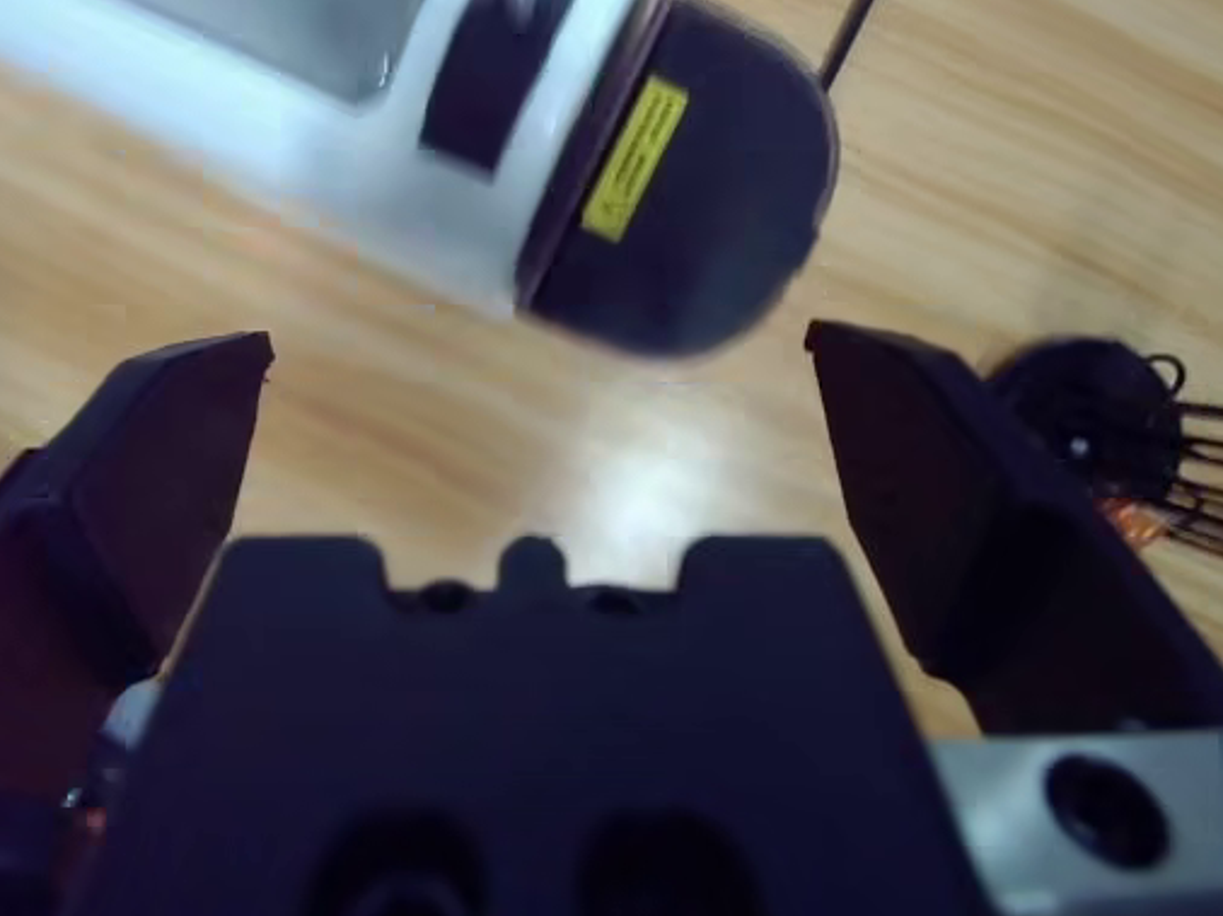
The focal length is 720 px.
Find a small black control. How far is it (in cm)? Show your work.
Position in the image: (520, 3)
Opposite edges: (453, 41), (537, 78)
Size in pixels = sqrt((537 - 453)^2 + (78 - 41)^2) = 92 px
Actual size: about 2.0 cm
Depth = focal length * actual size / size in pixels = 720 * 2.0 / 92 = 15.7 cm
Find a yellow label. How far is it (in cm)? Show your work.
Position in the image: (661, 107)
Opposite edges: (597, 235), (670, 85)
Size in pixels = sqrt((670 - 597)^2 + (235 - 85)^2) = 167 px
Actual size: about 4.7 cm
Depth = focal length * actual size / size in pixels = 720 * 4.7 / 167 = 20.3 cm
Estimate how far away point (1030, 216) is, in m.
0.365
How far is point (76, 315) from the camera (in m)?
0.389
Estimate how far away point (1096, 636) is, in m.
0.065
